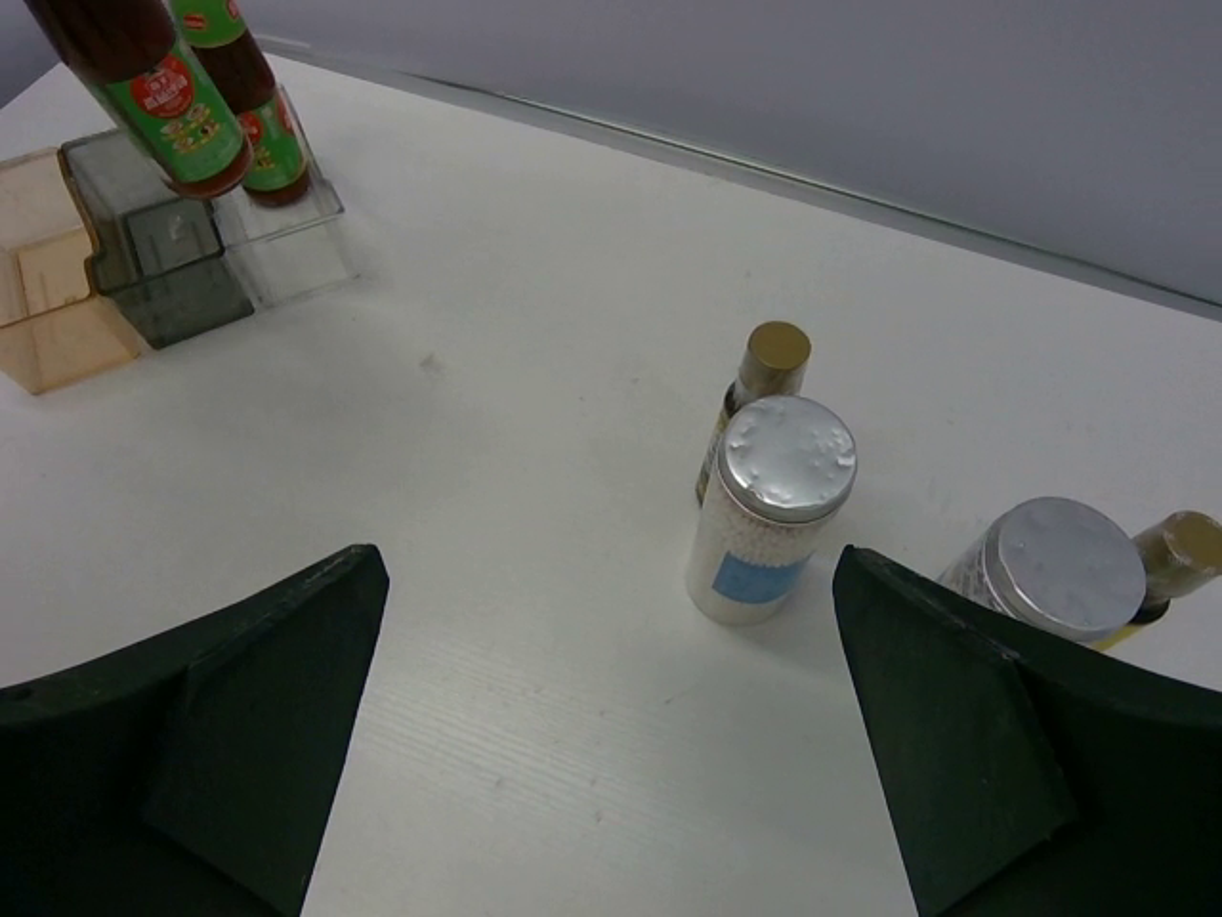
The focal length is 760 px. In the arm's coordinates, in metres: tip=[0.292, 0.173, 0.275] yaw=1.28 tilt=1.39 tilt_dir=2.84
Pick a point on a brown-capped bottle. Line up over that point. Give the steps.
Brown-capped bottle: at (772, 360)
Going straight down, the gripper lands at: (604, 769)
Offset right in the picture ≈ 0.075 m
Offset up in the picture ≈ 0.148 m
Picture right, in the arm's axes = (cos(yaw), sin(yaw)) = (cos(1.28), sin(1.28)) = (0.287, 0.958)
Picture up, in the arm's axes = (-sin(yaw), cos(yaw)) = (-0.958, 0.287)
Move = offset right × picture right + offset up × picture up = 0.075 × (0.287, 0.958) + 0.148 × (-0.958, 0.287) = (-0.120, 0.114) m
Goal = tip + move = (0.292, 0.173) + (-0.120, 0.114) = (0.172, 0.287) m
Distance to move = √((-0.120)² + 0.114²) = 0.166 m
Lined up to begin with (within 0.02 m)? 0.166 ≥ 0.02, so no
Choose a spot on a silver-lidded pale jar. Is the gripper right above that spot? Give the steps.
Silver-lidded pale jar: at (768, 505)
Going straight down, the gripper lands at: (604, 769)
Offset right in the picture ≈ 0.067 m
Offset up in the picture ≈ 0.081 m
Picture right, in the arm's axes = (cos(yaw), sin(yaw)) = (cos(1.28), sin(1.28)) = (0.287, 0.958)
Picture up, in the arm's axes = (-sin(yaw), cos(yaw)) = (-0.958, 0.287)
Move = offset right × picture right + offset up × picture up = 0.067 × (0.287, 0.958) + 0.081 × (-0.958, 0.287) = (-0.058, 0.087) m
Goal = tip + move = (0.292, 0.173) + (-0.058, 0.087) = (0.234, 0.260) m
Distance to move = √((-0.058)² + 0.087²) = 0.105 m
Lined up (within 0.02 m)? 0.105 ≥ 0.02, so no
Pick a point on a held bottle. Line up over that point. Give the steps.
Held bottle: at (149, 94)
Going straight down, the gripper lands at: (604, 769)
Offset right in the picture ≈ -0.215 m
Offset up in the picture ≈ 0.270 m
Picture right, in the arm's axes = (cos(yaw), sin(yaw)) = (cos(1.28), sin(1.28)) = (0.287, 0.958)
Picture up, in the arm's axes = (-sin(yaw), cos(yaw)) = (-0.958, 0.287)
Move = offset right × picture right + offset up × picture up = -0.215 × (0.287, 0.958) + 0.270 × (-0.958, 0.287) = (-0.320, -0.128) m
Goal = tip + move = (0.292, 0.173) + (-0.320, -0.128) = (-0.028, 0.045) m
Distance to move = √((-0.320)² + (-0.128)²) = 0.345 m
Lined up to begin with (within 0.02 m)? 0.345 ≥ 0.02, so no
